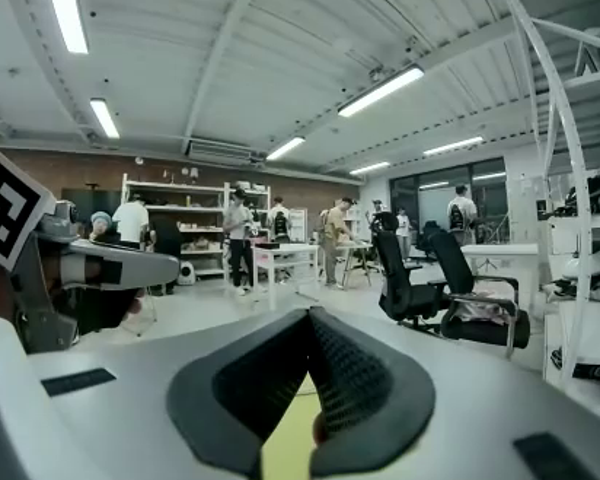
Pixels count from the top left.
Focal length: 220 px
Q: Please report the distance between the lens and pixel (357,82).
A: Around 90.1in.
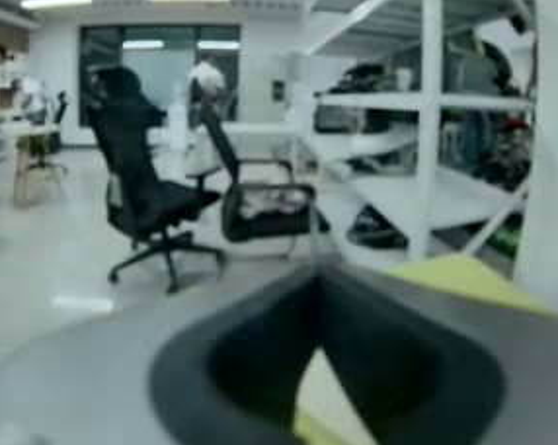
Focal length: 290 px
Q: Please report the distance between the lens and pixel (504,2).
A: Around 28.2in.
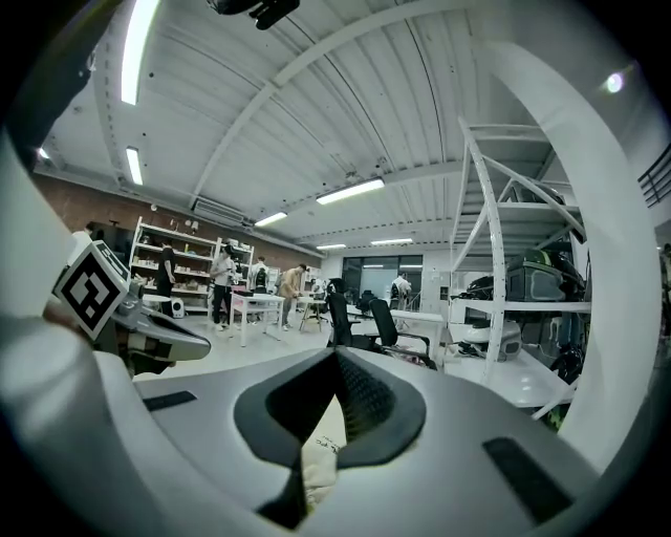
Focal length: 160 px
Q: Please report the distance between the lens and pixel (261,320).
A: Around 148.4in.
